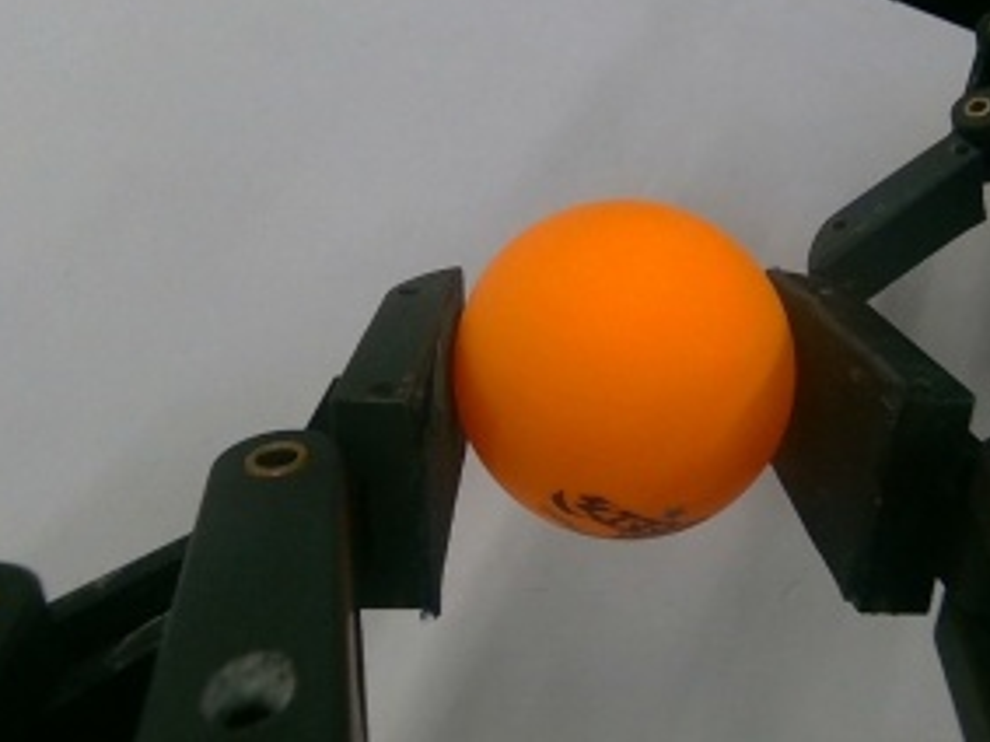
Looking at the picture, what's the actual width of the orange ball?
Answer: 3.4 centimetres
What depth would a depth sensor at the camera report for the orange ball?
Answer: 6.8 centimetres
